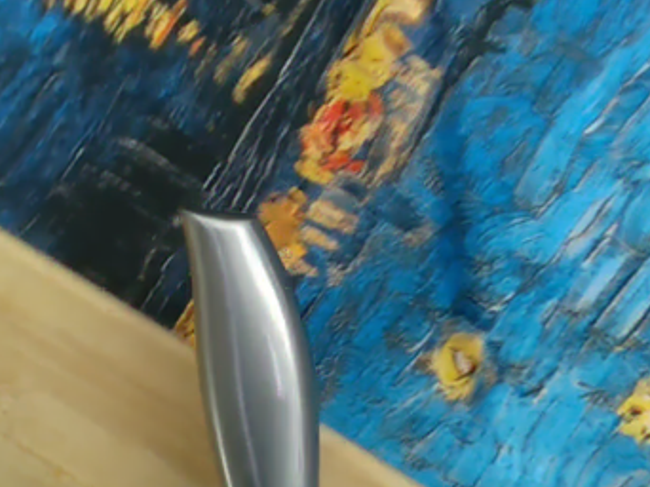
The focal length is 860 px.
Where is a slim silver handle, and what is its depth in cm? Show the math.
Position in the image: (253, 352)
Edges: (201, 388), (313, 375)
Apparent size = √((313 - 201)² + (388 - 375)²) = 113 px
Real size ≈ 2.2 cm
Distance = focal length · real size / apparent size = 860 · 2.2 / 113 = 16.7 cm
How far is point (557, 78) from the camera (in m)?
0.300
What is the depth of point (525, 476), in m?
0.306
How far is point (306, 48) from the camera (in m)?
0.299
